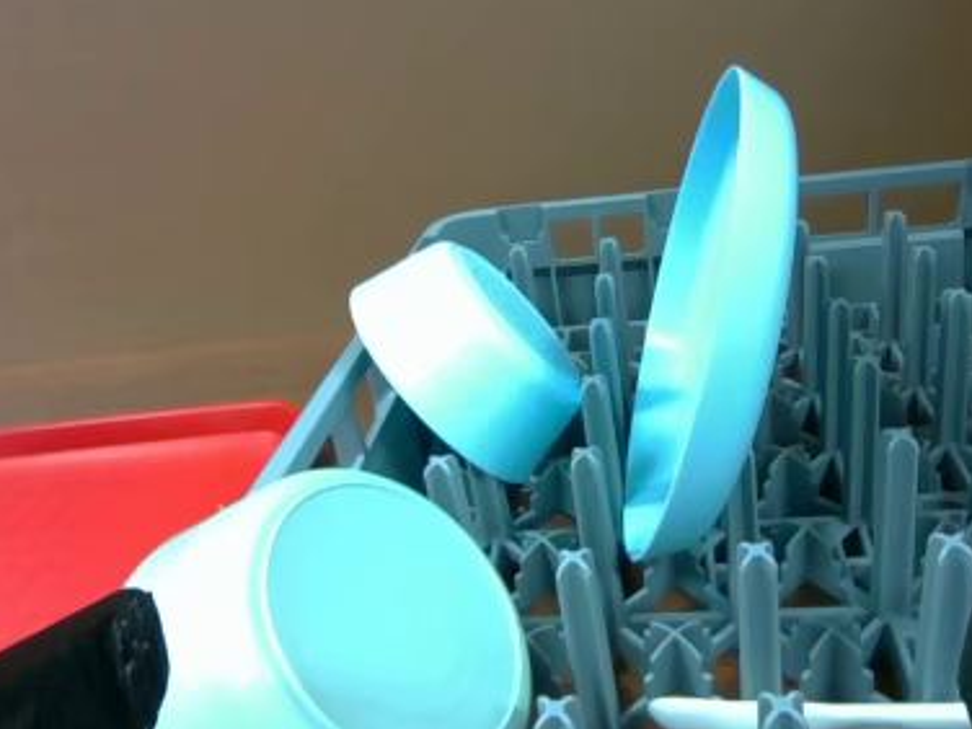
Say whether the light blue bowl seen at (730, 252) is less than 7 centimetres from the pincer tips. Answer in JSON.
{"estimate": false}
